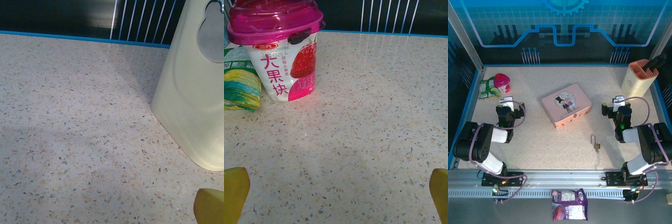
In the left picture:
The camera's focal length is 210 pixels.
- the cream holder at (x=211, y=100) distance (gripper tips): 145 mm.
